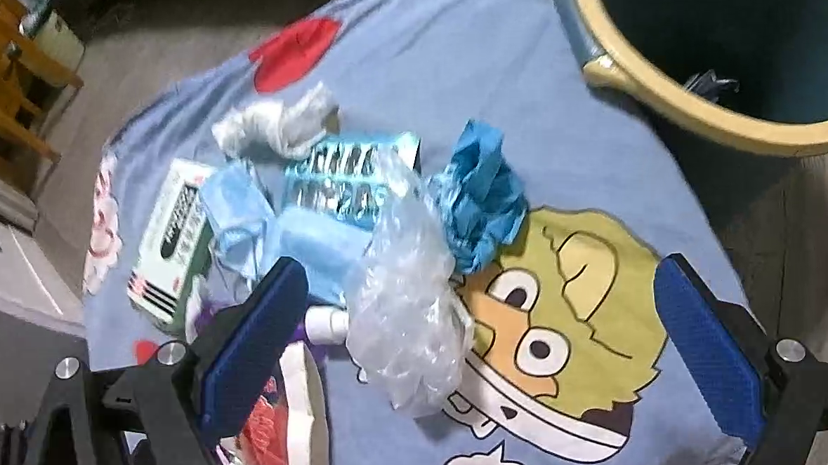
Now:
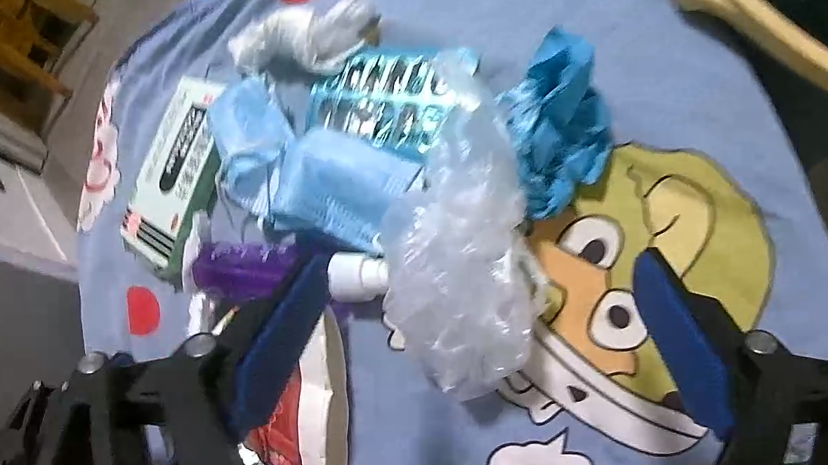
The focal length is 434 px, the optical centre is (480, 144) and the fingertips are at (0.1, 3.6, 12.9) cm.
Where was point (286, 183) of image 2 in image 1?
[268, 251]
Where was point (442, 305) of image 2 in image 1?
[387, 341]
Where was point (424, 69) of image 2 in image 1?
[375, 154]
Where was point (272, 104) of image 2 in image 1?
[253, 186]
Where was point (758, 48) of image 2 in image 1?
[658, 115]
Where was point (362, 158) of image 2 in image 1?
[328, 230]
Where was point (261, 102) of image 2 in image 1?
[244, 184]
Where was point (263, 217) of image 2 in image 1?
[251, 280]
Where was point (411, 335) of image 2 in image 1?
[368, 367]
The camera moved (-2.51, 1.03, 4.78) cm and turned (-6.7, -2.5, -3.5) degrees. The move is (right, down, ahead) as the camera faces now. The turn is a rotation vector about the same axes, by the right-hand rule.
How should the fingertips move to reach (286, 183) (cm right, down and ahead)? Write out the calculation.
Same point in image 1: (268, 251)
Lens distortion: too large to triangulate
Depth by eye ≈ 19.3 cm
Right of the camera ≈ -9.3 cm
Down from the camera ≈ 1.9 cm
Offset = (right, down, depth) - fingertips = (-9.3, 1.9, 19.3) - (0.1, 3.6, 12.9) = (-9.4, -1.7, 6.4) cm
Would closing now pinch that exact spot? no
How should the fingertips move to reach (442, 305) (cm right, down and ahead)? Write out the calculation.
Same point in image 1: (387, 341)
Lens distortion: too large to triangulate
Depth by eye ≈ 13.6 cm
Right of the camera ≈ -1.2 cm
Down from the camera ≈ 5.3 cm
Offset = (right, down, depth) - fingertips = (-1.2, 5.3, 13.6) - (0.1, 3.6, 12.9) = (-1.3, 1.7, 0.7) cm
Would closing now pinch that exact spot? no
